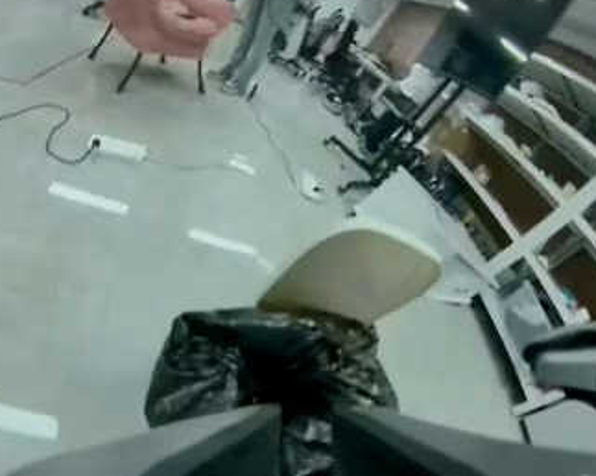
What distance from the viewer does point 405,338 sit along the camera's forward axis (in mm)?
1222

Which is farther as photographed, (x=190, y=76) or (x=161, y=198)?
(x=190, y=76)

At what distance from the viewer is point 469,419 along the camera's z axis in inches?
42.60

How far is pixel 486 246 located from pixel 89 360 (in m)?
2.911

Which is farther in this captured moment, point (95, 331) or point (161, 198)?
point (161, 198)

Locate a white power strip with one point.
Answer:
(115, 146)

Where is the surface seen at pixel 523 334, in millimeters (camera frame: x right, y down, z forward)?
(1503, 610, 1479)

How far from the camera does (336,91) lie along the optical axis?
14.752 ft

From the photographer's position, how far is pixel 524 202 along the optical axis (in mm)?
2236

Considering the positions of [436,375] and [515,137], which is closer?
[436,375]

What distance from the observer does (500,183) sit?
98.00 inches

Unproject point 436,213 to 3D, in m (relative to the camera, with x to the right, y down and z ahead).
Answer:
(0.738, -0.144, 1.406)

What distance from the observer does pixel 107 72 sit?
4.505 feet

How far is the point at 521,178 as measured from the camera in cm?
231.5

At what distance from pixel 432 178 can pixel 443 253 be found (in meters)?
1.388

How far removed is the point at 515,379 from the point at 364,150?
2545mm

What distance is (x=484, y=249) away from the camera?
230.3 cm

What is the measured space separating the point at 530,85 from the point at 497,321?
2162mm
